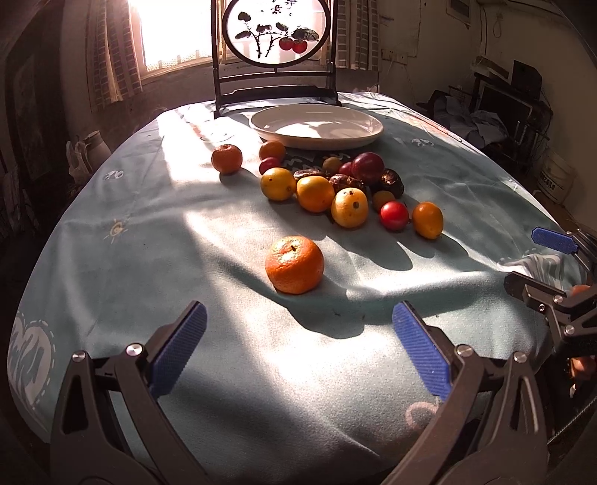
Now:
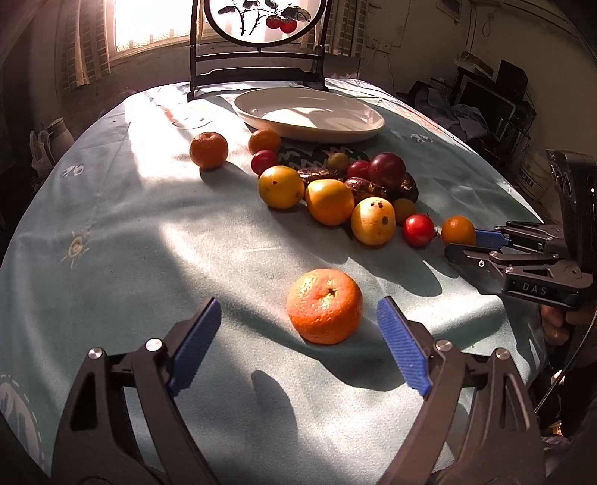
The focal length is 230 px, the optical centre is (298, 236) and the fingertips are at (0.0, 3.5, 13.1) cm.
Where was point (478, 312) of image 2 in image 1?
[441, 283]
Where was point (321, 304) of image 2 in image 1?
[284, 257]
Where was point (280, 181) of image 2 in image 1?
[274, 179]
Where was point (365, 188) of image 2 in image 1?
[343, 182]
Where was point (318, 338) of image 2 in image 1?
[283, 285]
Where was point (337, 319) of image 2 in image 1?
[294, 268]
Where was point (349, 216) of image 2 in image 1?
[330, 204]
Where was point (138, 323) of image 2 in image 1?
[159, 277]
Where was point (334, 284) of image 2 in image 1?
[296, 244]
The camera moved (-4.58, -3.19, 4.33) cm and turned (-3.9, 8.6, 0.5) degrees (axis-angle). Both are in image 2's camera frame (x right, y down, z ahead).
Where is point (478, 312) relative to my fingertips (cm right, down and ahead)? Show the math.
Match in image 1: (441, 283)
Lens distortion: too large to triangulate
Depth by eye ≈ 12.7 cm
Right of the camera ≈ 13.6 cm
Down from the camera ≈ 5.8 cm
Offset = (right, down, depth) − fingertips = (13.6, 5.8, 12.7) − (0.0, 3.5, 13.1) = (13.6, 2.3, -0.4) cm
Between the fingers? no
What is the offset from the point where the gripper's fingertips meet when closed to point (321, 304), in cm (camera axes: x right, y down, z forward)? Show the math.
Match in image 1: (284, 257)
Lens distortion: small
With the camera's turn undone = (284, 257) rotated by (3.9, -8.6, -0.5) degrees = (249, 242)
Shift in x = 249 − 321 = -72 px
Pixels from centre = 249 − 298 = -49 px
Depth = (focal length × move right − pixels from centre × move ahead) / shift = (230 × (-4.58) − (-49) × 4.33) / (-72) = (-1053.4 − (-212.17)) / (-72) = -841.23 / (-72) = 11.7 cm
Right of the camera ≈ 1.2 cm
Down from the camera ≈ 3.6 cm
Offset = (right, down, depth) − fingertips = (1.2, 3.6, 11.7) − (0.0, 3.5, 13.1) = (1.2, 0.1, -1.4) cm
Between the fingers? yes
